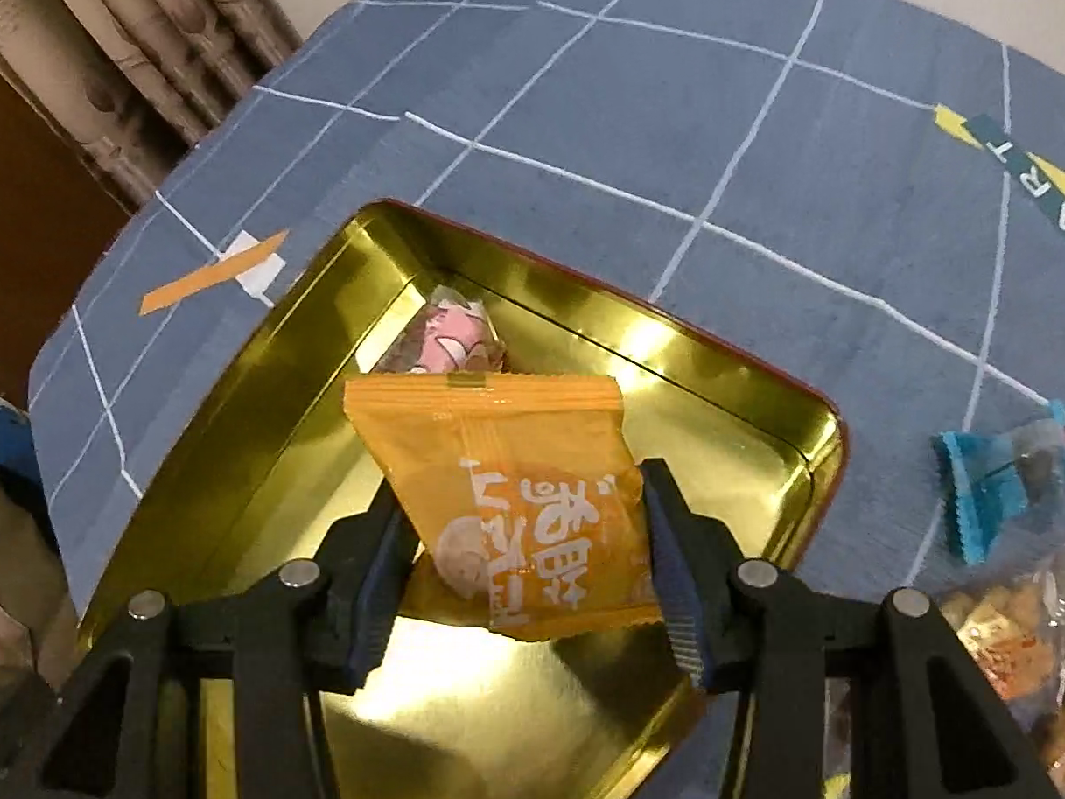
How wide should I open the fingers to get around the yellow-edged snack packet near (x=514, y=478)? Give it in inches. No need to be exact. Just the number.
2
How far is the yellow-edged snack packet near (x=514, y=478) from where the picture was taken? Give it in inches. No need to be exact. Just the number.
4
